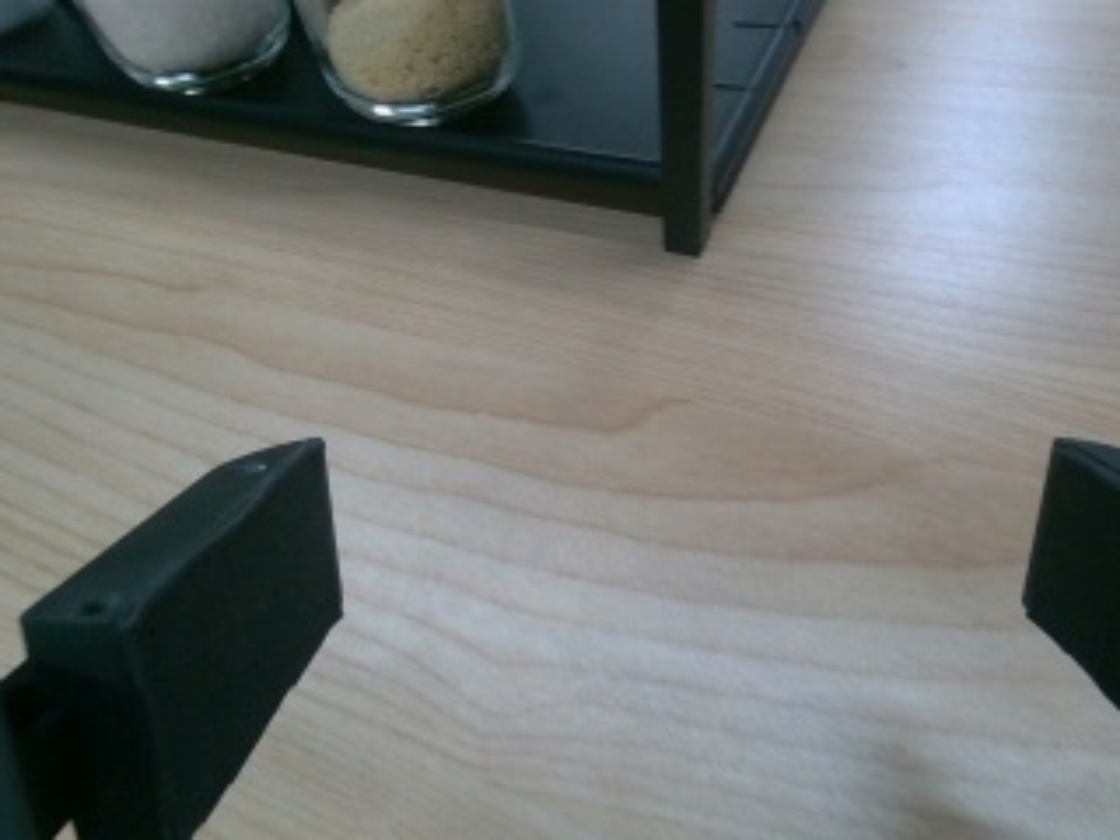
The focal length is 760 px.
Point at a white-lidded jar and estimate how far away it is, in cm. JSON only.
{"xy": [190, 43], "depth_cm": 23.1}
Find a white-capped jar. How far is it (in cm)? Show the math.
Pixel: (421, 57)
Edge pixels: (323, 63), (516, 63)
Apparent size = 516 - 323 = 193 px
Physical size ≈ 5.4 cm
Depth = focal length · physical size / apparent size = 760 · 5.4 / 193 = 21.3 cm
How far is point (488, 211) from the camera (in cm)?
21.5
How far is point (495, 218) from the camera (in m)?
0.214
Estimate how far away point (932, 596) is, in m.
0.136
